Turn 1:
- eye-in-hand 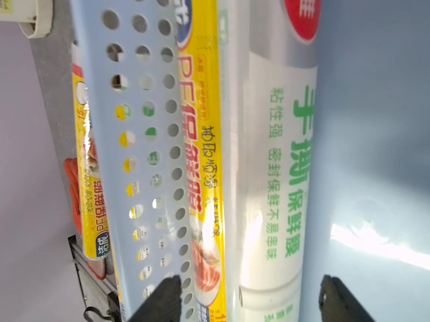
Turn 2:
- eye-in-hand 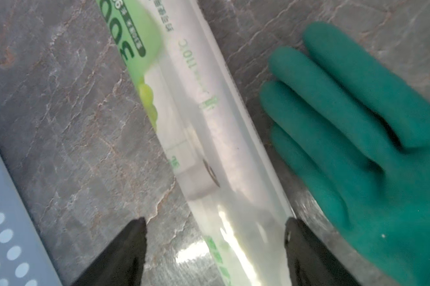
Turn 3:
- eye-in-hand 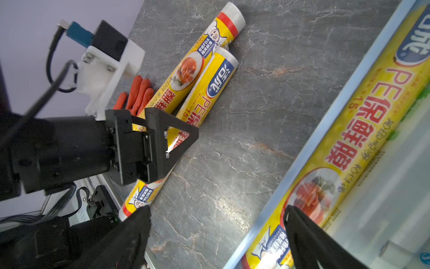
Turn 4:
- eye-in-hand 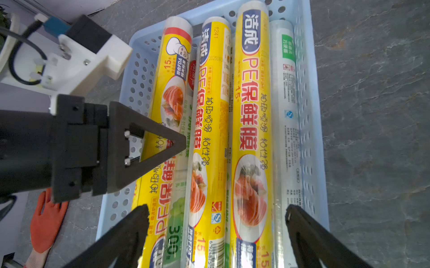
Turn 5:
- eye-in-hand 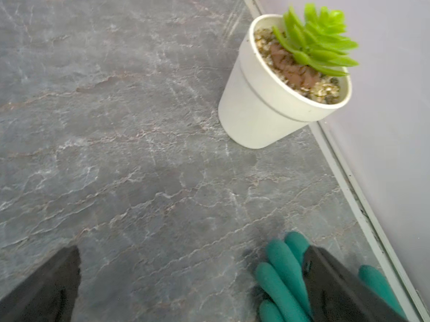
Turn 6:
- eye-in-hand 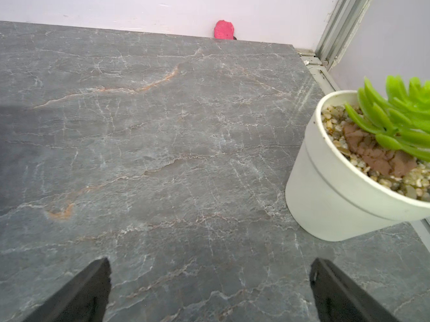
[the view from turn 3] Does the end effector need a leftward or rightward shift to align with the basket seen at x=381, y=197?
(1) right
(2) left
1
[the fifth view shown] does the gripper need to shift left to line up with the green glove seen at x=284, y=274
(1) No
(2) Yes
1
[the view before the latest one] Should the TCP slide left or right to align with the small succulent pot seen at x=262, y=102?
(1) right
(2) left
1
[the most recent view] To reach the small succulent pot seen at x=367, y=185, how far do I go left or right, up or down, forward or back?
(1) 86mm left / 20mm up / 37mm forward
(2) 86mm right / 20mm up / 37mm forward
2
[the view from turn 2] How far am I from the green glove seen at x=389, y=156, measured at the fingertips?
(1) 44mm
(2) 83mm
2
